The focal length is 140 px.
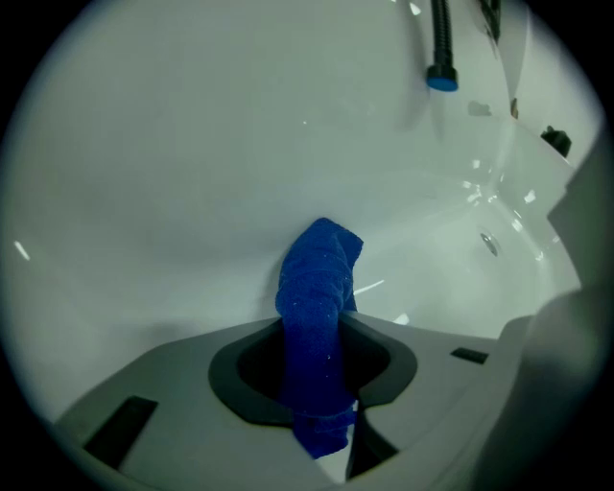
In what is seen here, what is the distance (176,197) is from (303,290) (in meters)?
0.106

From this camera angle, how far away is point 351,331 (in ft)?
0.234

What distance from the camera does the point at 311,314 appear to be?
75mm

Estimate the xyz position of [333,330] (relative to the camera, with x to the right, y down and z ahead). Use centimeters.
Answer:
(1.4, 4.9, 7.5)

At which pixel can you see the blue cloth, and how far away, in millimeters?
[319, 315], 75 millimeters

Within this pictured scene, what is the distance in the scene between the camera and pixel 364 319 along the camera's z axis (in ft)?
0.249

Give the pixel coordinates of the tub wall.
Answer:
[172,173]

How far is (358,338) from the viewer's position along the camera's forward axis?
6.6 centimetres

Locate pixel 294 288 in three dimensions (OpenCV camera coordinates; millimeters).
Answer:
(-9, 26, 85)

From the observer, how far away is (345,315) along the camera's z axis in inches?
3.27

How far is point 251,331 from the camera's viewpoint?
0.069 metres

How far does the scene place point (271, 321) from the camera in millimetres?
82

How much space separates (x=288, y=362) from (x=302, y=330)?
2.2 cm

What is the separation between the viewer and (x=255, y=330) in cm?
7.0
